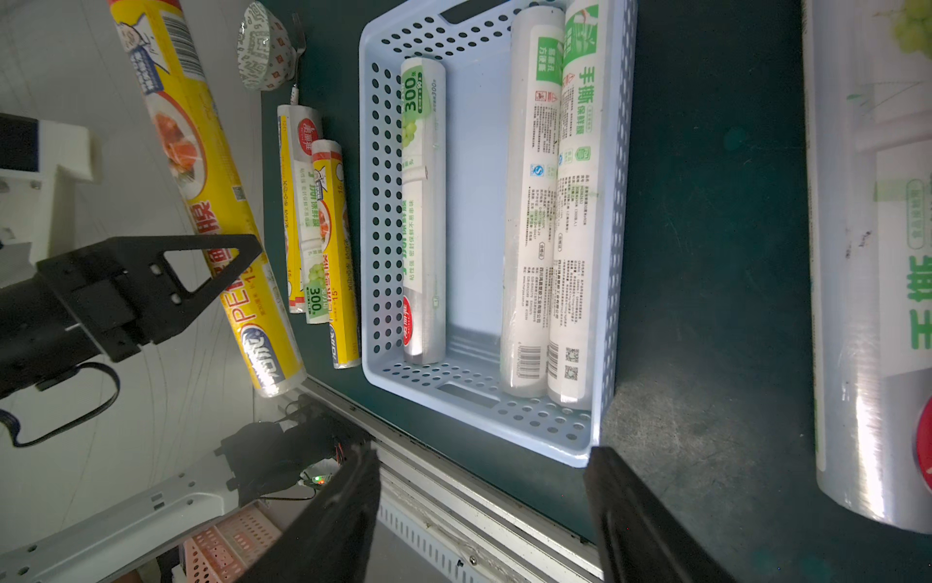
Query: In the camera frame (x right, y up, z backward), what are the coordinates of the white roll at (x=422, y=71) if the origin is placed at the point where the gripper's fingertips meet? Use centimetres.
Result: -5.8, 25.3, -23.9
